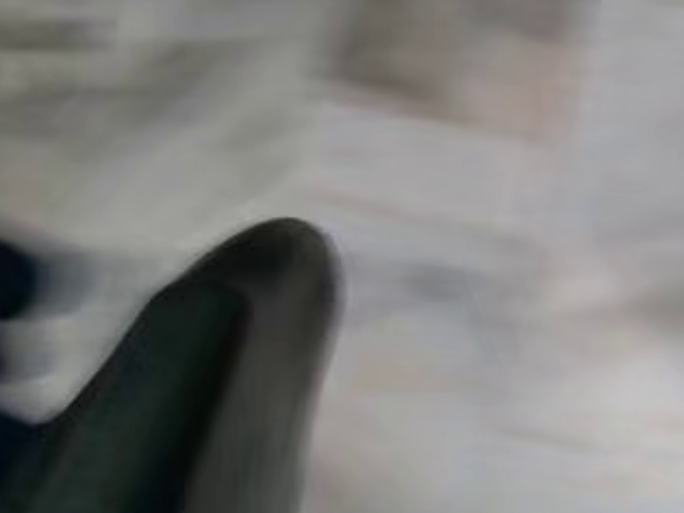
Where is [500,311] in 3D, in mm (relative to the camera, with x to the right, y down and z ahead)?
(150, 52, 820)

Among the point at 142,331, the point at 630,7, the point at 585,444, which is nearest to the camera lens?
the point at 142,331

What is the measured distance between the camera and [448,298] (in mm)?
841

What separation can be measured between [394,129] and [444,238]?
0.496 ft

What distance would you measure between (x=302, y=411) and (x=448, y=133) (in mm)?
851

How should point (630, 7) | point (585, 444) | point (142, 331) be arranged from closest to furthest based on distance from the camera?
point (142, 331), point (585, 444), point (630, 7)

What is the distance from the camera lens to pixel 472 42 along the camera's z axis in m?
0.973

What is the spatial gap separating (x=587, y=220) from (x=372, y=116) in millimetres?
275

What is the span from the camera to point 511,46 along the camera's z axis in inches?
37.44

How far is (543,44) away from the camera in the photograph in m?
0.937

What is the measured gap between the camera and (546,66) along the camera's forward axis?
0.921m

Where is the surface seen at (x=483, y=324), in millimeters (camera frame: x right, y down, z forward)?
(134, 64, 820)

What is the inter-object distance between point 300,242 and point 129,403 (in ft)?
0.110

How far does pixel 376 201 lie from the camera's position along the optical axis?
911 millimetres

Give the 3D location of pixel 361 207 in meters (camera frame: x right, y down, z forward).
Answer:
(0.022, -0.051, 0.914)

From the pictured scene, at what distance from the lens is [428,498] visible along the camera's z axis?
78.9 centimetres

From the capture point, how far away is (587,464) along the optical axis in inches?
29.77

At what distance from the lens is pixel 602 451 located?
29.73 inches

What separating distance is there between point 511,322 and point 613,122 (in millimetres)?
235

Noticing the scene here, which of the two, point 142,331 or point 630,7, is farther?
point 630,7

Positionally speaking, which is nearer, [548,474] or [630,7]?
[548,474]
